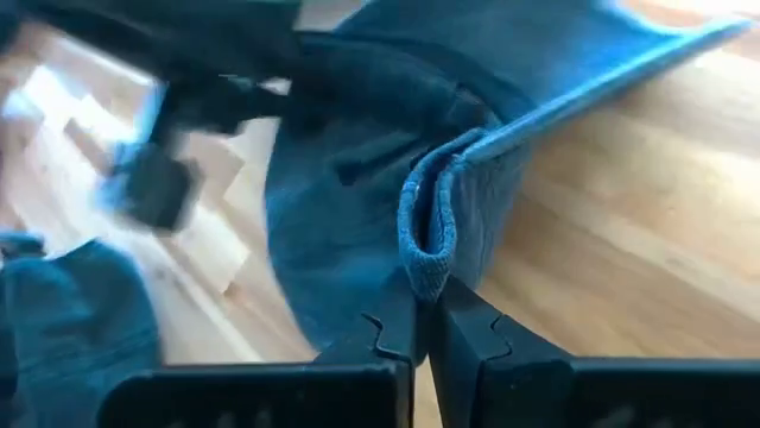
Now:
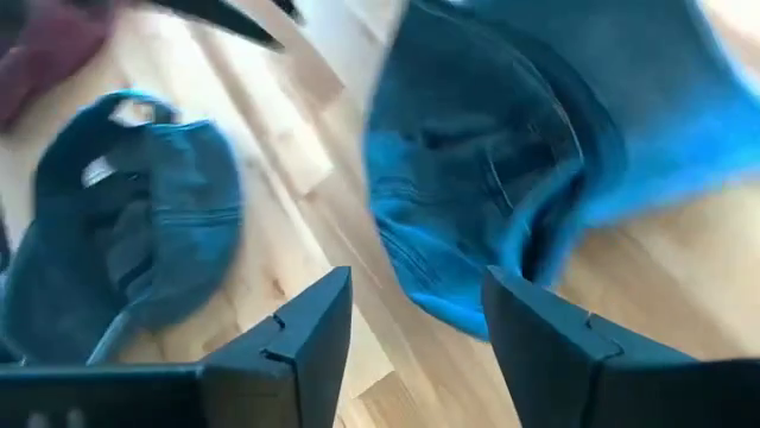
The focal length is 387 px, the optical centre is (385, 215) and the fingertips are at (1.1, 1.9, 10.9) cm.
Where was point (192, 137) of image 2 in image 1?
[69, 262]
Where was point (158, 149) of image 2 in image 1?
[17, 290]
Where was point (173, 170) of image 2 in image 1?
[44, 309]
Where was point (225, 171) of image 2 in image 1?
[123, 290]
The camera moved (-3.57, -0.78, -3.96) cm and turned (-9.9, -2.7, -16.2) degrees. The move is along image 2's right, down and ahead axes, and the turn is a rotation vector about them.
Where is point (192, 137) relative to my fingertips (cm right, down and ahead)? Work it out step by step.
In image 1: (69, 262)
Lens distortion: small
With the camera's turn undone = (69, 262) rotated by (9.9, 2.7, 16.2) degrees = (103, 110)
Disparity in x = 103 - 192 = -89 px
Pixels from centre = 103 - 385 = -282 px
Depth = (focal length * move right - pixels from centre * move ahead) / disparity = (387 * (-3.57) - (-282) * (-3.96)) / (-89) = (-1381.59 - 1116.72) / (-89) = -2498.31 / (-89) = 28.1 cm
Right of the camera: about -14.2 cm
Down from the camera: about -5.7 cm
From the fingertips = (right, down, depth) - fingertips = (-14.2, -5.7, 28.1) - (1.1, 1.9, 10.9) = (-15.3, -7.6, 17.2) cm
Between the fingers? no
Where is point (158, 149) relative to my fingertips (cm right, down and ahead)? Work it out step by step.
In image 1: (17, 290)
Lens distortion: small
With the camera's turn undone = (17, 290) rotated by (9.9, 2.7, 16.2) degrees = (52, 123)
Disparity in x = 52 - 158 = -106 px
Pixels from centre = 52 - 385 = -333 px
Depth = (focal length * move right - pixels from centre * move ahead) / disparity = (387 * (-3.57) - (-333) * (-3.96)) / (-106) = (-1381.59 - 1318.68) / (-106) = -2700.27 / (-106) = 25.5 cm
Right of the camera: about -15.2 cm
Down from the camera: about -4.4 cm
From the fingertips = (right, down, depth) - fingertips = (-15.2, -4.4, 25.5) - (1.1, 1.9, 10.9) = (-16.3, -6.3, 14.6) cm
Between the fingers? no
